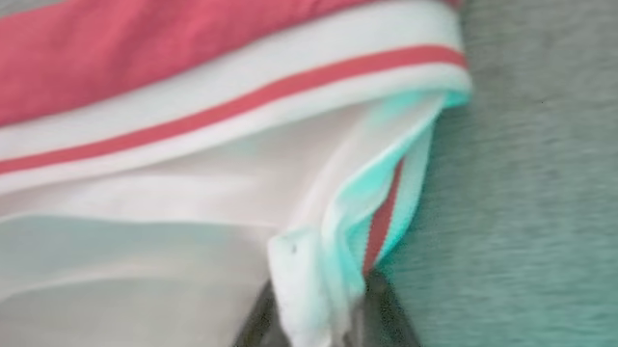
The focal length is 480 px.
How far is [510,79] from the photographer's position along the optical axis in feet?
0.330

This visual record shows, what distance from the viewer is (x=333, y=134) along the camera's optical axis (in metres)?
0.099

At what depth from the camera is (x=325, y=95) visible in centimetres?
9.6

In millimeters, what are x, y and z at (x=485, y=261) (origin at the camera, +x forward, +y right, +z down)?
(88, 34, 17)

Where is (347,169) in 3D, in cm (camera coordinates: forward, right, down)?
(9.4, 0.8, -0.1)

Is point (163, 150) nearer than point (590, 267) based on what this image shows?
No

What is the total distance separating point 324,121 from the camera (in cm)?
10.0

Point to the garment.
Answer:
(135, 58)

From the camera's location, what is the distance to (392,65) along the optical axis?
94mm

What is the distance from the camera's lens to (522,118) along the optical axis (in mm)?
97

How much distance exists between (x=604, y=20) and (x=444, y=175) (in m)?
0.044

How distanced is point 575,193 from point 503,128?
19 millimetres

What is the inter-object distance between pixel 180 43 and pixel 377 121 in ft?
0.153

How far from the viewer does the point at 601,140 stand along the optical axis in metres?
0.090

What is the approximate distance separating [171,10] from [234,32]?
0.017 m

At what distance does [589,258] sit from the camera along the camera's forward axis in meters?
0.083

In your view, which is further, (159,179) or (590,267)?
(159,179)
